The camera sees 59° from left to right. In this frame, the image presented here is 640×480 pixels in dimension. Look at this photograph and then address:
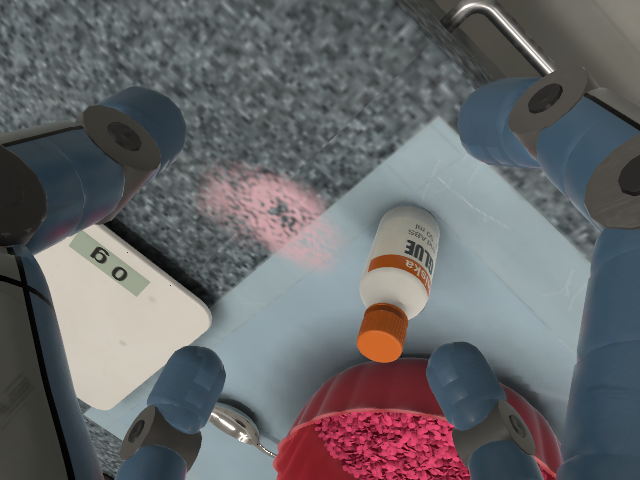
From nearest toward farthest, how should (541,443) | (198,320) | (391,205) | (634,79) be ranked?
(391,205), (541,443), (198,320), (634,79)

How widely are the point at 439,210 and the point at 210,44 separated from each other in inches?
6.14

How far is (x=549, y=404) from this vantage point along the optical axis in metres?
0.394

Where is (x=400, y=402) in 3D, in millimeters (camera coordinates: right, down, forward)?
(50, 100, 348)

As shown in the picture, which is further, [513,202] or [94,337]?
[94,337]

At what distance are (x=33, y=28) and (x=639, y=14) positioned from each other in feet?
2.977

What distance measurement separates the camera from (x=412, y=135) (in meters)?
0.302

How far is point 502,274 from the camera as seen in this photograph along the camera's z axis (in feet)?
1.112

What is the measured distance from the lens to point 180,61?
31.3 centimetres

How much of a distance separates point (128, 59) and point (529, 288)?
27.0 centimetres

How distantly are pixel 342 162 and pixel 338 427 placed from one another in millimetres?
239

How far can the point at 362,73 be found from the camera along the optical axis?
11.38 inches

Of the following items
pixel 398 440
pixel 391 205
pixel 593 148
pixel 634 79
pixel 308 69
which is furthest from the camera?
pixel 634 79

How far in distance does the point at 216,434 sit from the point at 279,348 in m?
0.160

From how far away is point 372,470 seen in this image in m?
0.481

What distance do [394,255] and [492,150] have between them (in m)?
0.192

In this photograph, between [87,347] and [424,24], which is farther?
[87,347]

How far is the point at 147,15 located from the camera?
302mm

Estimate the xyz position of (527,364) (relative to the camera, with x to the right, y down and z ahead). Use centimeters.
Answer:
(13.8, 8.3, 37.7)

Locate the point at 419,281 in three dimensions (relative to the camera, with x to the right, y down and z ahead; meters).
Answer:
(0.050, 0.021, 0.282)

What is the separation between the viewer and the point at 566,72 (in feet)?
0.284

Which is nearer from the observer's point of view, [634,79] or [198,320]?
[198,320]

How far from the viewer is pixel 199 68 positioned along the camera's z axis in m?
0.313
